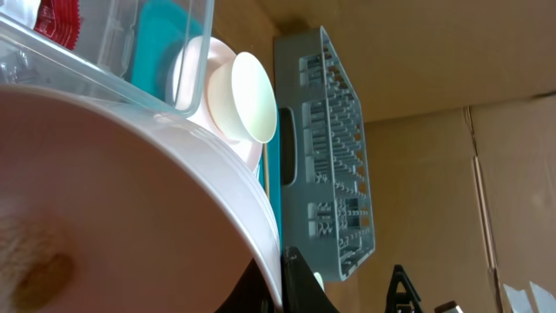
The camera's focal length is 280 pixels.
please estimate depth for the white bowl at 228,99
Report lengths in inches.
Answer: roughly 12.8 inches
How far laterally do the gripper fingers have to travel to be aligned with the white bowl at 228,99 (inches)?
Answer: left: 2.3 inches
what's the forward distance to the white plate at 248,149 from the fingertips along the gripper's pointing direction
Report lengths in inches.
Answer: roughly 11.5 inches
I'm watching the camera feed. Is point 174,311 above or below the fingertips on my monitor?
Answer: below
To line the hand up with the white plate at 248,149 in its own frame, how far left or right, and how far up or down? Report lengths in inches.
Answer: left: 1.7 inches / down: 3.6 inches
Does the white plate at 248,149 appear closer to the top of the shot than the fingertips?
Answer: yes
